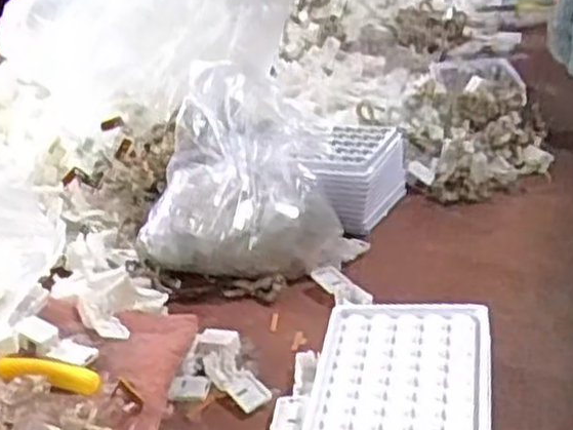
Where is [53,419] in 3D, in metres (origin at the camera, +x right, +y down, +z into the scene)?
(-0.122, 0.107, 0.418)

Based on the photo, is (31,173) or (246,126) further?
(31,173)

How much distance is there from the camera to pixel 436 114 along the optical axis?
791 mm

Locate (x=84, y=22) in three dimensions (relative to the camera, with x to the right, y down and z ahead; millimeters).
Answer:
(-214, -204, 830)

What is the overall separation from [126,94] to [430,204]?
0.340m

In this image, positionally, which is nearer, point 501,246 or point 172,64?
point 501,246

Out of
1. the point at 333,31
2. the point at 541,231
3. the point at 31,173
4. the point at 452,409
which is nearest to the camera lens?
the point at 452,409

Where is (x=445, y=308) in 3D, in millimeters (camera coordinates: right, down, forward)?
(97, 57, 499)

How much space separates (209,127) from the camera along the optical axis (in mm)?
622

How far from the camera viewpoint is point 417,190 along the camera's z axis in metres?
0.733

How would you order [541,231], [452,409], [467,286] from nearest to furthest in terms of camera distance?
[452,409] → [467,286] → [541,231]

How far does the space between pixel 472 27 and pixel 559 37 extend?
35.6 cm

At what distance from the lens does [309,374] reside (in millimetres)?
522

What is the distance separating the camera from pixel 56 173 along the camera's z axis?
788mm

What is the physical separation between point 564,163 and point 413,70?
327 mm

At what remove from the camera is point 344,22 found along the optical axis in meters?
1.166

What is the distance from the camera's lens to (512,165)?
2.407 feet

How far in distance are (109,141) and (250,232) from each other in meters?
0.243

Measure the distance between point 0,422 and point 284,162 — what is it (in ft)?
1.011

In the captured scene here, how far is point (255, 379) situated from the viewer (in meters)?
0.507

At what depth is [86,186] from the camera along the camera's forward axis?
2.405 ft

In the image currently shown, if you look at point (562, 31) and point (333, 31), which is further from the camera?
point (333, 31)

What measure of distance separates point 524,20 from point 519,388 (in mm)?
845
